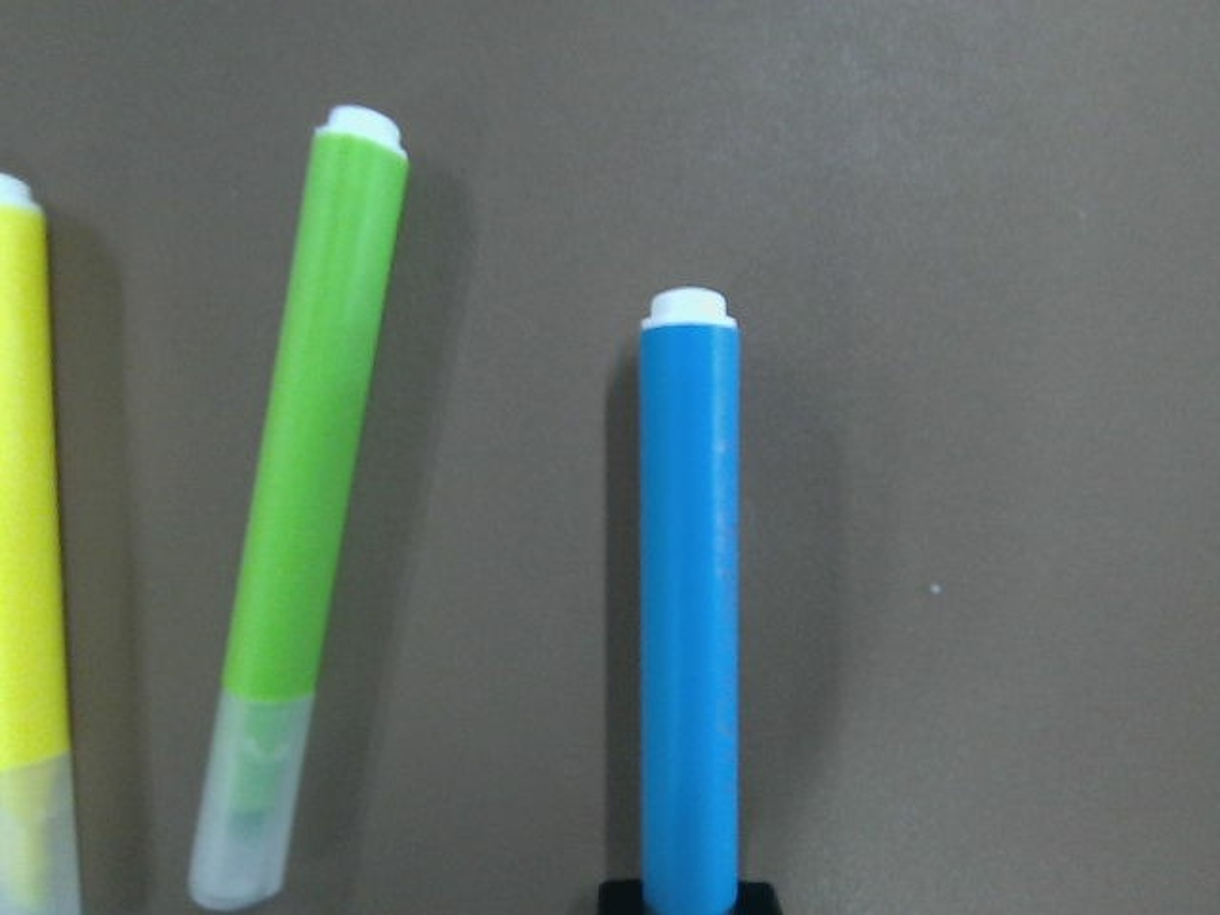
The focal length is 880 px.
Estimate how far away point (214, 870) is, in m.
0.166
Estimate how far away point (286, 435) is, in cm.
16.1
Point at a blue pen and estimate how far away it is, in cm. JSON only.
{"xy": [689, 342], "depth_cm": 14.4}
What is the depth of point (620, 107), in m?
0.173
